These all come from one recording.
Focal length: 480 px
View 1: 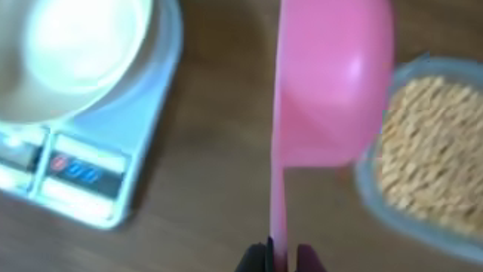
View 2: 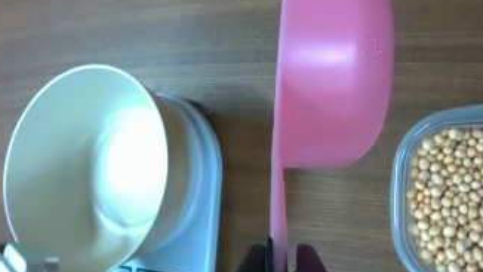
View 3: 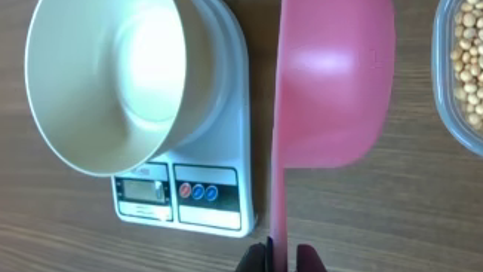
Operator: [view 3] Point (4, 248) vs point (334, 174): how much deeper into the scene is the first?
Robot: 23.2 cm
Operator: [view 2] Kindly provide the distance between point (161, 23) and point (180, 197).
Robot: 20.7 cm
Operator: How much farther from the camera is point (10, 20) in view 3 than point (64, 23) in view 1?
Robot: 19.0 cm
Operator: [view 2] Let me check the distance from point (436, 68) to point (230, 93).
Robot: 18.8 cm
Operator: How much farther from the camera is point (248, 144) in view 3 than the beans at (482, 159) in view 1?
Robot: 8.3 cm
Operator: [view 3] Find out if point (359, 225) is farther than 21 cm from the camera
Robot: yes
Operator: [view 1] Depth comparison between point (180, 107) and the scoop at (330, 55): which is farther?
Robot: point (180, 107)
